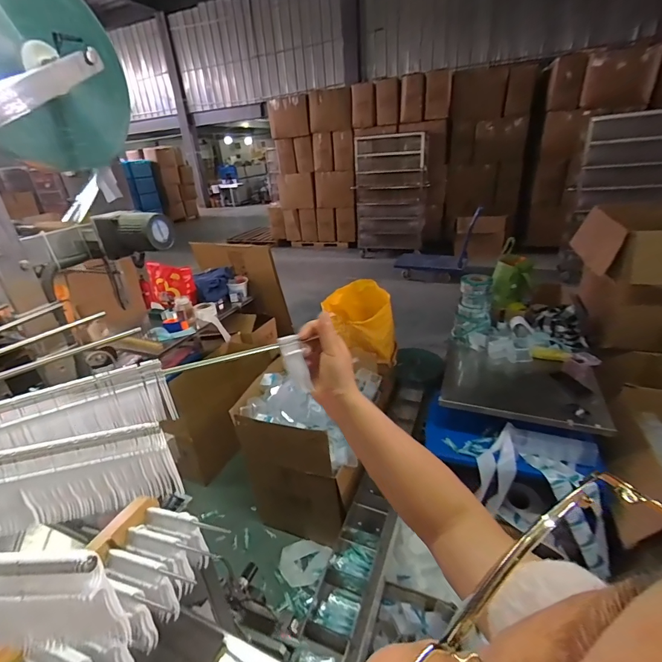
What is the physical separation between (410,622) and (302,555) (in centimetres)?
48.3

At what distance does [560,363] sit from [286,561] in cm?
142.1

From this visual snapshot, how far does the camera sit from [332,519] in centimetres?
146.7

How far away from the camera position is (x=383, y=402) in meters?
1.870

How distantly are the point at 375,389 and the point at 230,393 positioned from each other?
2.537 ft

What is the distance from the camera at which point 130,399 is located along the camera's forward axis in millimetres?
383

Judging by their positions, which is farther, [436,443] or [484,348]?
[484,348]

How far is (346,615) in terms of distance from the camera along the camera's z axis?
3.466 feet

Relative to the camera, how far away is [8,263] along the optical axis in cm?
58.6

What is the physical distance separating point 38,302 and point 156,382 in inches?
16.14

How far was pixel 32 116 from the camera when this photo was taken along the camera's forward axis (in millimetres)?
715

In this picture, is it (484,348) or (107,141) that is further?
(484,348)

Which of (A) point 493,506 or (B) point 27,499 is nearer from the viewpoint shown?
(B) point 27,499

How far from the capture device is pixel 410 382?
2058mm

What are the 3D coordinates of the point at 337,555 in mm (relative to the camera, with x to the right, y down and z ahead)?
(23, 743, 1214)

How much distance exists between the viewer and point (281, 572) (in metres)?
1.477

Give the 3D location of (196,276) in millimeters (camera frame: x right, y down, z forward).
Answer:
(-903, -367, 2462)

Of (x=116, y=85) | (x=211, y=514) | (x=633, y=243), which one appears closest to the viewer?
(x=116, y=85)

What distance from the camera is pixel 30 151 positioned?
71.8 centimetres

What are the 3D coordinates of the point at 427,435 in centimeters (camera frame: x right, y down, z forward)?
(39.8, 43.0, 150.5)

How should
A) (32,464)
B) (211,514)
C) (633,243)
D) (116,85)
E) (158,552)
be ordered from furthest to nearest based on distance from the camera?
(211,514) > (633,243) > (116,85) > (158,552) > (32,464)

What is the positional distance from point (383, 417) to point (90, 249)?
0.647 meters

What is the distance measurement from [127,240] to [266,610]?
1003 mm
